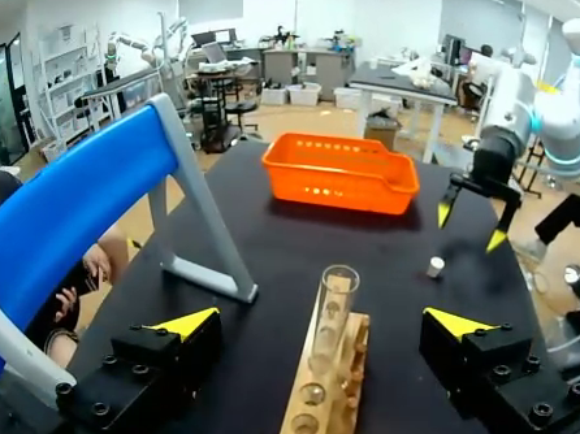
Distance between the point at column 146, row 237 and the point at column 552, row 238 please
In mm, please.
2556 millimeters
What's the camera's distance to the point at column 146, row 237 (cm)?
160.5 centimeters
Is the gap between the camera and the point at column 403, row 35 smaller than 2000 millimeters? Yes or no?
no
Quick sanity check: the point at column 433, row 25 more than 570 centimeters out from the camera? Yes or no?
no
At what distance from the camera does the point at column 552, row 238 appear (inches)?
43.7 inches
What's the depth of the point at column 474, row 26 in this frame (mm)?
3309 millimeters
